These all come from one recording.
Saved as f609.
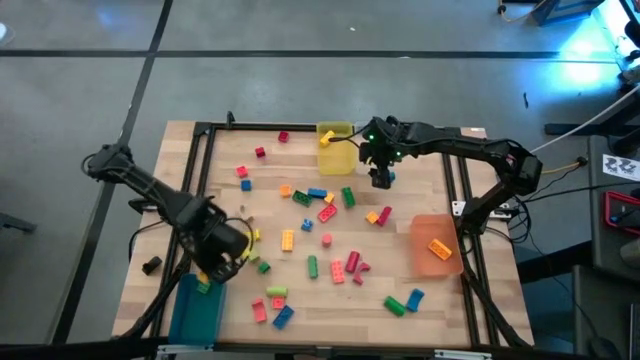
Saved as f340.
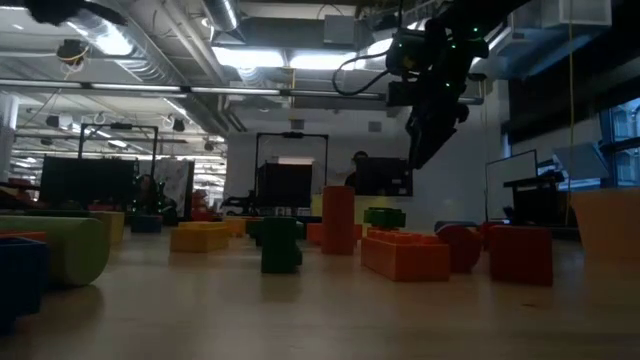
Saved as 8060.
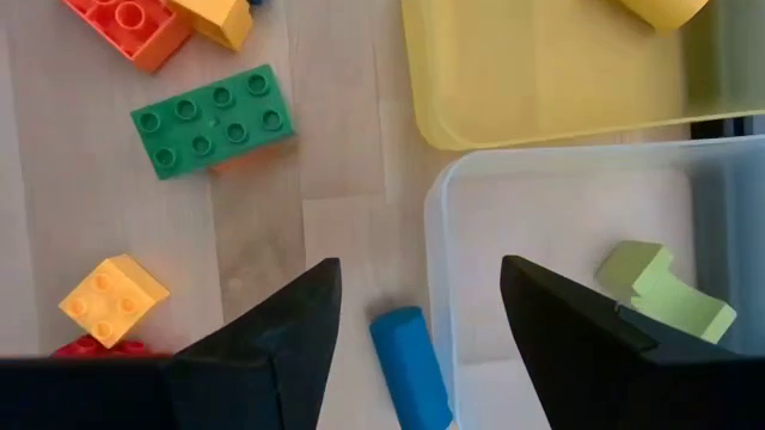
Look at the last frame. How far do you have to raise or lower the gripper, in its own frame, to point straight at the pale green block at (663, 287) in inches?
down by 2.3
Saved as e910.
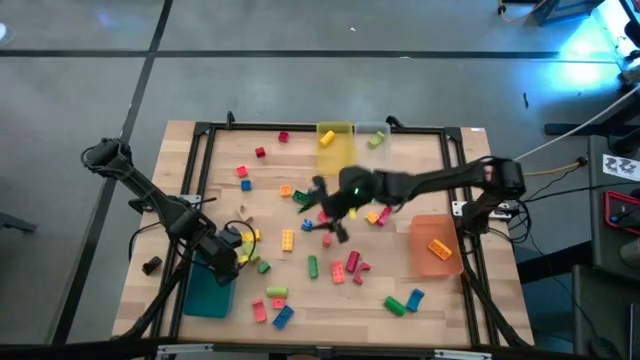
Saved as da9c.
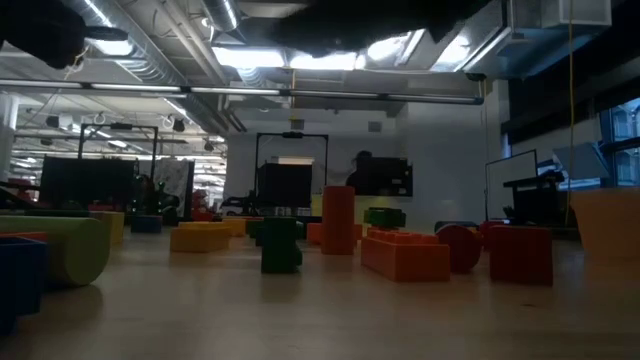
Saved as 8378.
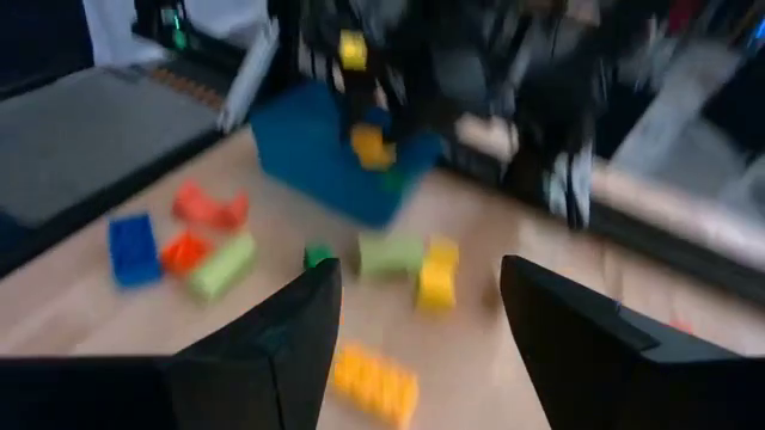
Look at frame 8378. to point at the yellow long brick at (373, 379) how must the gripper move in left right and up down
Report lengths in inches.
left by 0.7; down by 6.1
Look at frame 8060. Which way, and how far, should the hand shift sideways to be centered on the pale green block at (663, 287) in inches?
right by 5.9
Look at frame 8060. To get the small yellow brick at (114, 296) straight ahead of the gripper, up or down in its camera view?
down
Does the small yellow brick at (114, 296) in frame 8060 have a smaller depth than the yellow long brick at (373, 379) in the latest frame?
Yep.
